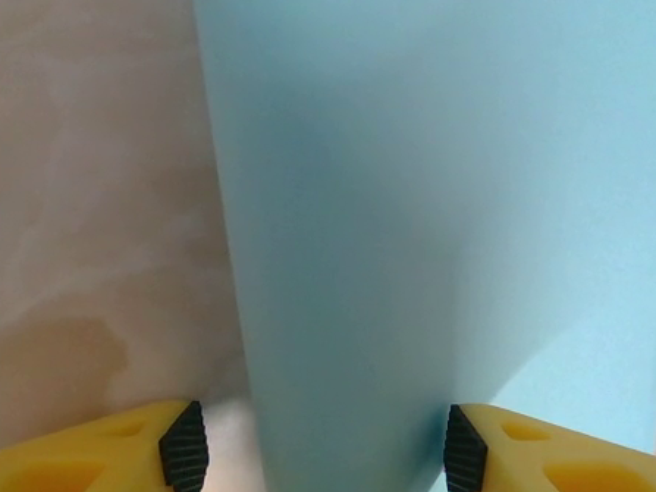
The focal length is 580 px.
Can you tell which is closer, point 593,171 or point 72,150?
point 72,150

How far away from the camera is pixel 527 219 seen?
0.331 feet

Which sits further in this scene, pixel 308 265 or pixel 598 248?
pixel 598 248

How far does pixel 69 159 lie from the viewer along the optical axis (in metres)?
0.075

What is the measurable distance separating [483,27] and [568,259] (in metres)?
0.047

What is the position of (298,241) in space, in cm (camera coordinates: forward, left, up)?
(8.7, 0.4, 0.1)

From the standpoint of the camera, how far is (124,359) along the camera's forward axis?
0.285 feet

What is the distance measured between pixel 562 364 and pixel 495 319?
0.074ft

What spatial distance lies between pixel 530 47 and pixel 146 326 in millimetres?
74

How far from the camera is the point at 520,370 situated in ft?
0.364

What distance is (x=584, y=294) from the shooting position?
0.368 ft

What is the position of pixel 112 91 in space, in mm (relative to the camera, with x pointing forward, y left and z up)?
(74, 28, 20)

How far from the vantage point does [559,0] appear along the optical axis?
91 millimetres

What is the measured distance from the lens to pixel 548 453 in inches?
2.90

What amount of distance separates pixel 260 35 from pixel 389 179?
2.8 centimetres

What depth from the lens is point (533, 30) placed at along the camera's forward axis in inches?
3.56

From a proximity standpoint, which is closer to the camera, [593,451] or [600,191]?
[593,451]

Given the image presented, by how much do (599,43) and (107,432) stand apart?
9.8 cm

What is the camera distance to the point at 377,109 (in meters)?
0.084

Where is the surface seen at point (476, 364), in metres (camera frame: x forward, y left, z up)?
(0.106, -0.027, -0.021)

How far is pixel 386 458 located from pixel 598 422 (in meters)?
0.052
